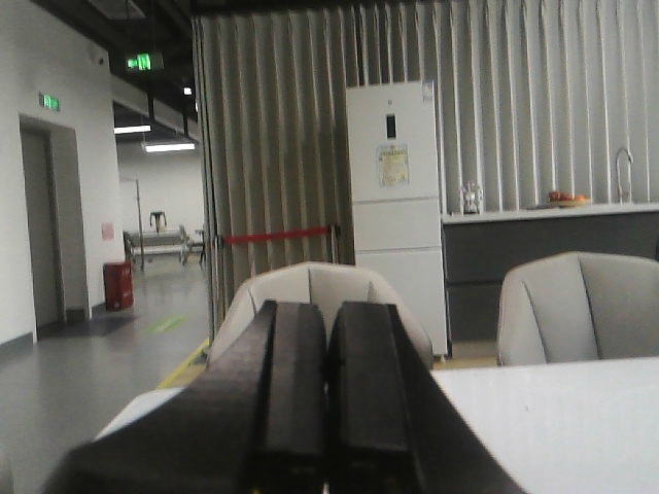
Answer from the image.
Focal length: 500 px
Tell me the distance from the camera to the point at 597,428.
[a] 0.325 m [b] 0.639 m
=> [b] 0.639 m
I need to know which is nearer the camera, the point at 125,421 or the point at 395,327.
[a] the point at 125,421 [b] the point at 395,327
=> [b] the point at 395,327
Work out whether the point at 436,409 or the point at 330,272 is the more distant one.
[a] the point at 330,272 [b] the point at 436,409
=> [a] the point at 330,272
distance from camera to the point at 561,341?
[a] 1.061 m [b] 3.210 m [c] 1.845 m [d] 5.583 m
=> [a] 1.061 m
